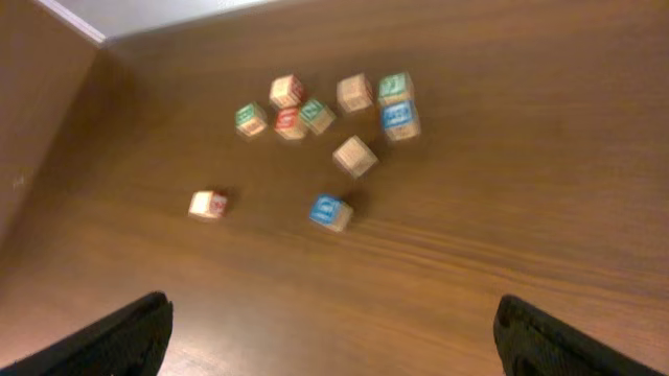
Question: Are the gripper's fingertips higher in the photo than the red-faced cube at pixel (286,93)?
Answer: no

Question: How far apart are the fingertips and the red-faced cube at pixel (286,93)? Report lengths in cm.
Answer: 42.1

